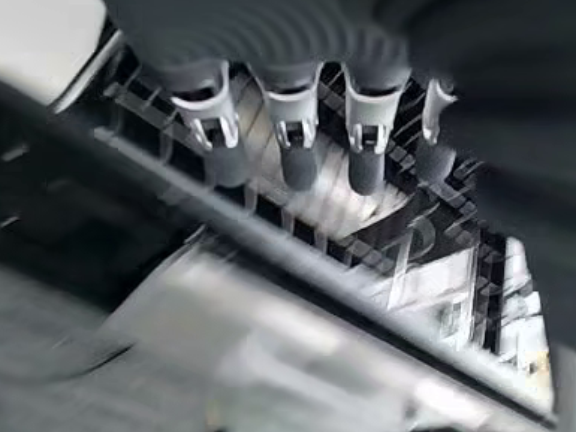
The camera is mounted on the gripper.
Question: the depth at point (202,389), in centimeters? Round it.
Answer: 79cm

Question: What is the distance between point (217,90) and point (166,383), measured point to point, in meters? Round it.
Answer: 0.72m

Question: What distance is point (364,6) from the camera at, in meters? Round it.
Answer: 0.07m

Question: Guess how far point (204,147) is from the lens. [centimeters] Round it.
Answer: 17cm

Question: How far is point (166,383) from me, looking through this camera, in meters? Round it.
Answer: 0.77m

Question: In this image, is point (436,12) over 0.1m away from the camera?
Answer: no

